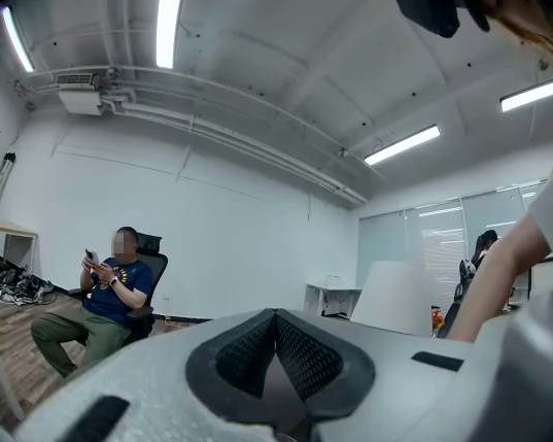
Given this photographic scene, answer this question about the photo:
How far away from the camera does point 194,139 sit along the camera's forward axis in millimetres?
2277

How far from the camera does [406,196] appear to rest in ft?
8.32

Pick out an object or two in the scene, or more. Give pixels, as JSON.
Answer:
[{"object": "person", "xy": [107, 302]}]

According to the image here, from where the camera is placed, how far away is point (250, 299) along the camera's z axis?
7.316 ft

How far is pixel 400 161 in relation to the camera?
9.005ft

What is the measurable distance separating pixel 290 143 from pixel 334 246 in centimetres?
233.0

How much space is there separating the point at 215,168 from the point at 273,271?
1951 millimetres

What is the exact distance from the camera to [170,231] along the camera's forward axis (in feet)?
6.18

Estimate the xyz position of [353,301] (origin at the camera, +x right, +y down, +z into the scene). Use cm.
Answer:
(165.1, 167.1, 282.9)

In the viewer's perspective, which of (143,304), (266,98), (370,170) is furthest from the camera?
(370,170)

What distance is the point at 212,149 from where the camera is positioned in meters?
2.40

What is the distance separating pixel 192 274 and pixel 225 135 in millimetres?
2033

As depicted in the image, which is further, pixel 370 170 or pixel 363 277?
pixel 370 170

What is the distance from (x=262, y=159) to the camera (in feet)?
8.01

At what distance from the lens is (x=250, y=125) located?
2612mm

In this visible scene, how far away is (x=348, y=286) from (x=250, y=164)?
10.146 feet

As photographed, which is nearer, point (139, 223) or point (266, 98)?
point (139, 223)

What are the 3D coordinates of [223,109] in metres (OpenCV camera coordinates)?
(-0.891, -1.960, 2.338)
